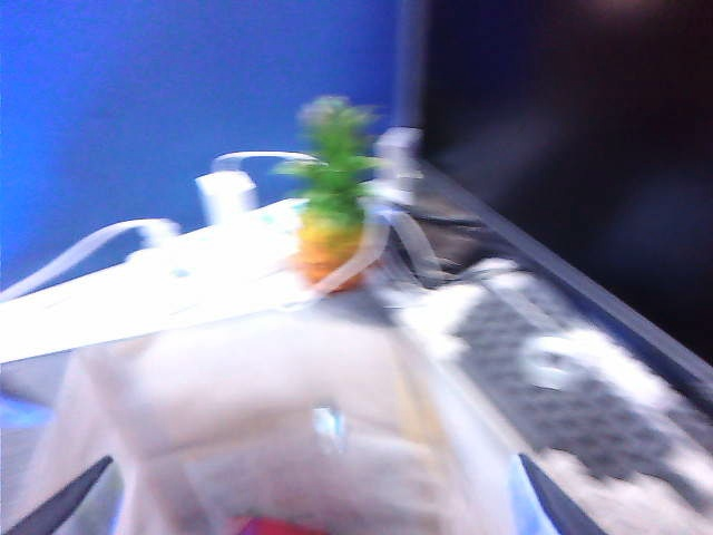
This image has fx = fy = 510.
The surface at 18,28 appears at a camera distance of 437 millimeters.
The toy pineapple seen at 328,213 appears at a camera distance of 511 millimeters.
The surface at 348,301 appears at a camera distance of 559 millimeters.
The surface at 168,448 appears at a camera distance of 437 millimeters.
